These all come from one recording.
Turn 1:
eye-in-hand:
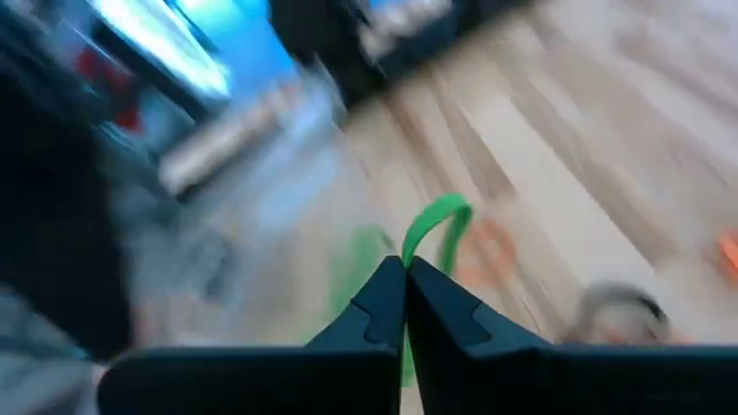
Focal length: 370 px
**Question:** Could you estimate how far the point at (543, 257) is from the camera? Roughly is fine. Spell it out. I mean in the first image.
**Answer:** Thirty centimetres.

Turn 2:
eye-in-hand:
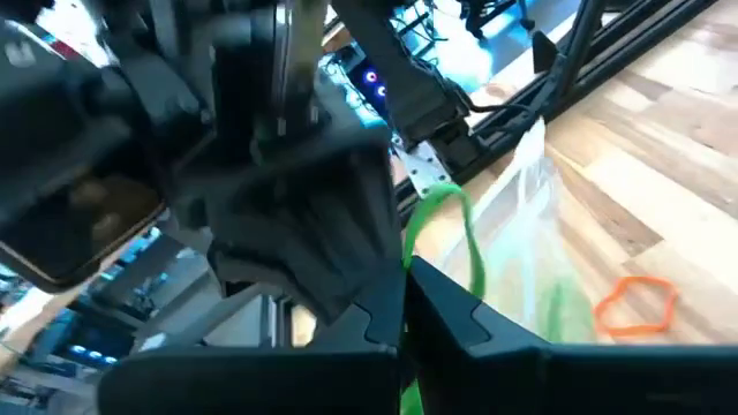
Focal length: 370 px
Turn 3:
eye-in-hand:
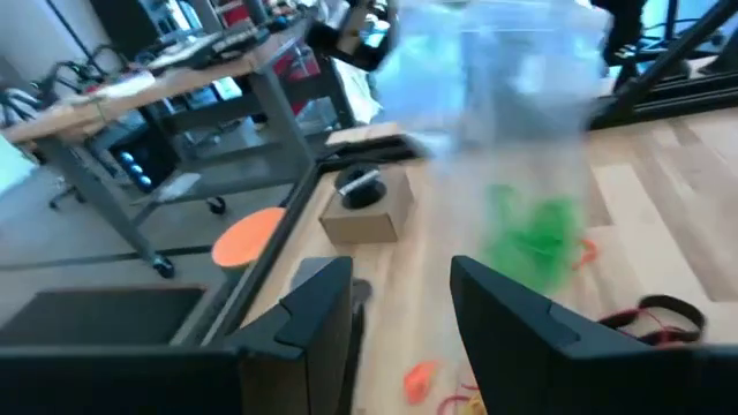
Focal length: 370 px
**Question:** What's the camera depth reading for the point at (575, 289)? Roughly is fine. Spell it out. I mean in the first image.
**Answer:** Twenty-eight centimetres.

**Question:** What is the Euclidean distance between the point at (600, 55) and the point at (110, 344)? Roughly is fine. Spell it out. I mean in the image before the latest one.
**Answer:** Three hundred forty-six centimetres.

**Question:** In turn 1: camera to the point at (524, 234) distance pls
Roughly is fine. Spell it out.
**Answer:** Thirty-two centimetres.

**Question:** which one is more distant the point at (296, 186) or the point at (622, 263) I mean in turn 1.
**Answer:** The point at (296, 186).

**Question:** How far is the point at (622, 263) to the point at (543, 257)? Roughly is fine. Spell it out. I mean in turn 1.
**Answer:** Five centimetres.

